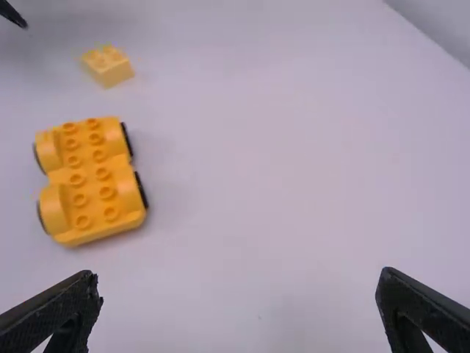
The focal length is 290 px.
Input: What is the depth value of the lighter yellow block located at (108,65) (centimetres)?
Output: The lighter yellow block located at (108,65) sits 26 centimetres from the camera.
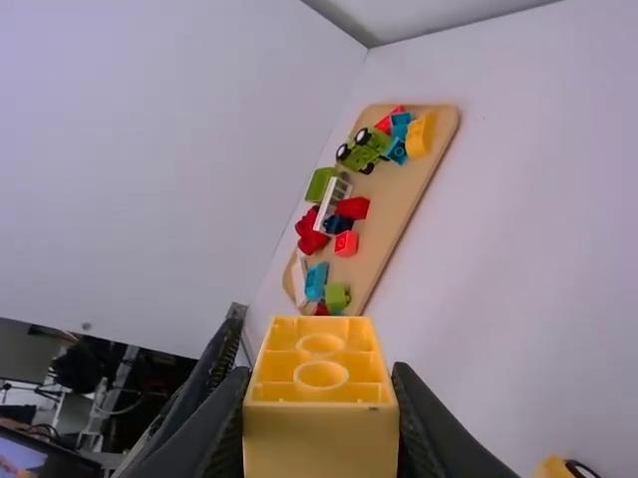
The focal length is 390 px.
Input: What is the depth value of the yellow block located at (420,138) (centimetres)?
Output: The yellow block located at (420,138) sits 52 centimetres from the camera.
